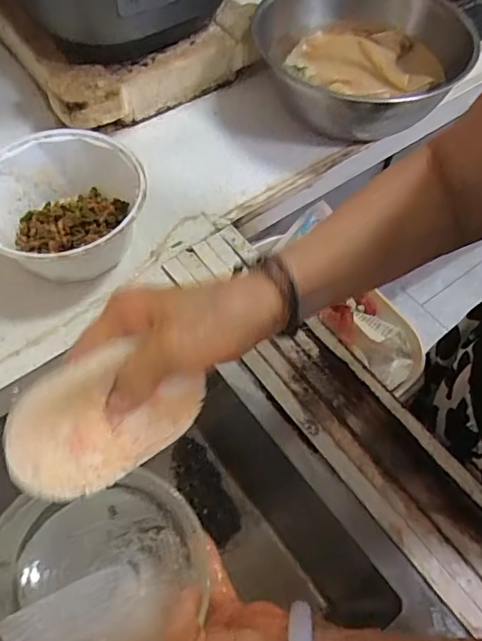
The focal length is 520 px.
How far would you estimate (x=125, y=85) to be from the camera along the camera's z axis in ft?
2.032

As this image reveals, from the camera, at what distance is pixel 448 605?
40.4 cm

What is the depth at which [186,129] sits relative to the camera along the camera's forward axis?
673 mm

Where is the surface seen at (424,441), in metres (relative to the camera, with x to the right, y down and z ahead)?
(0.165, 0.109, 0.470)

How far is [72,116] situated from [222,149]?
0.181 meters

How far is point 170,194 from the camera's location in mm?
608

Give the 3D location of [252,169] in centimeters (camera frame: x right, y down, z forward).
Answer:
(1.4, -18.4, 63.4)

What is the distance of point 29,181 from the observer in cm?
56.7

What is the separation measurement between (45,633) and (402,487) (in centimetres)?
29.5

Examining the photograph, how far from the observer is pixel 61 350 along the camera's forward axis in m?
0.506

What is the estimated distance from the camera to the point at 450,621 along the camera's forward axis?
39.9 cm

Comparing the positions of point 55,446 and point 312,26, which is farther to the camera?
point 312,26

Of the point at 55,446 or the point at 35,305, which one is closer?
the point at 55,446

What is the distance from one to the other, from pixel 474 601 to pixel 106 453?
314 mm

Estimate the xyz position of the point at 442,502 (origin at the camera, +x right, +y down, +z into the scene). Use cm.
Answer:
(17.1, 15.5, 44.2)

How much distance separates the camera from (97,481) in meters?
0.302

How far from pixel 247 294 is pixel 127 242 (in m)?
0.316

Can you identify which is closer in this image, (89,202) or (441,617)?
(441,617)

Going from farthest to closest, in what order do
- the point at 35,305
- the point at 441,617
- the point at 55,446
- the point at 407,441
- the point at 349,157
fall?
the point at 349,157 > the point at 35,305 > the point at 407,441 > the point at 441,617 > the point at 55,446

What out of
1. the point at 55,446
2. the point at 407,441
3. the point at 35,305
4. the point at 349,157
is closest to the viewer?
the point at 55,446

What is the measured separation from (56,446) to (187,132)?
1.630 ft

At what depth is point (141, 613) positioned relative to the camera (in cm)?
35.5

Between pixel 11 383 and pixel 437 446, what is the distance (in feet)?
1.294
